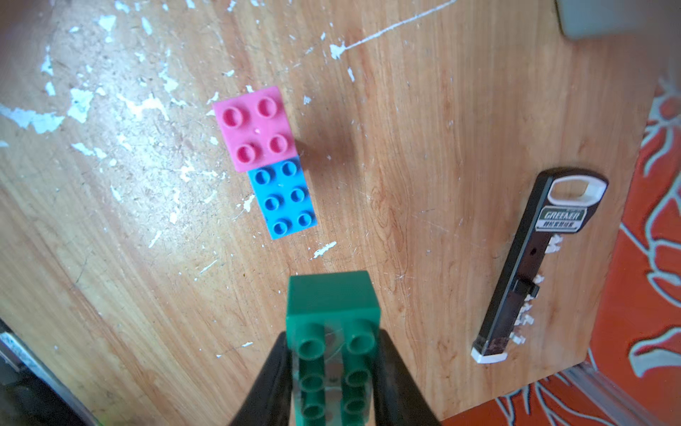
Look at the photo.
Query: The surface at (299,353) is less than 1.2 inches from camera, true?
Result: No
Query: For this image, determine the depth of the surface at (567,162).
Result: 11.1 inches.
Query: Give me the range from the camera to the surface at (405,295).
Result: It's roughly 11.8 inches from the lens.
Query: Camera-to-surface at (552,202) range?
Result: 10.9 inches, roughly.
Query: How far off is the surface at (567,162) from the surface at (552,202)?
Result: Approximately 1.9 inches.
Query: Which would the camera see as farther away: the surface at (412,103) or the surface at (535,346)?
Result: The surface at (535,346) sits farther back.
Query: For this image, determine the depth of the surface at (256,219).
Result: 9.0 inches.
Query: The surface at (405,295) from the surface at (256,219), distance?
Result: 8.0 inches
